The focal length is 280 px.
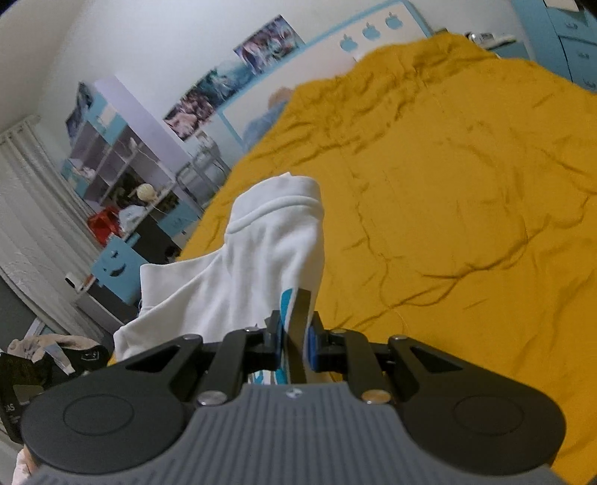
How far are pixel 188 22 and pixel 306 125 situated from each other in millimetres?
1272

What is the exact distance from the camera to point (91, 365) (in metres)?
1.53

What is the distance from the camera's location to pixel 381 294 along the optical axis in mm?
375

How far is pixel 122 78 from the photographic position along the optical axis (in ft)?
5.36

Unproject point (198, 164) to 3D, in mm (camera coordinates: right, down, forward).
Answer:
(-651, -586, 1758)

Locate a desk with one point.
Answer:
[147,216]

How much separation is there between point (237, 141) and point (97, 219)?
1.67m

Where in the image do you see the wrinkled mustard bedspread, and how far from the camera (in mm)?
(448, 187), 425 mm

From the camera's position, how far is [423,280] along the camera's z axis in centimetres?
34.0

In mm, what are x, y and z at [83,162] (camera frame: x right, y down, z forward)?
(-2007, -838, 1996)

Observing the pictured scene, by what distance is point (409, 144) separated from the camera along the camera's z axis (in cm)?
60.6

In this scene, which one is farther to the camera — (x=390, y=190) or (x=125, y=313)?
(x=125, y=313)

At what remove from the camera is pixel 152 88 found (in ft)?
5.63

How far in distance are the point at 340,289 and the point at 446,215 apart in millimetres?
206

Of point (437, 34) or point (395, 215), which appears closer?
point (395, 215)

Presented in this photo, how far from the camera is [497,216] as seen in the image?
31.2 centimetres

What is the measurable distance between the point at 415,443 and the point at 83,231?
10.284 feet

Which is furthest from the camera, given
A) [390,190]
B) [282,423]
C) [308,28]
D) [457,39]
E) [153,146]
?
[153,146]

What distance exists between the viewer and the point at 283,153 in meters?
1.22
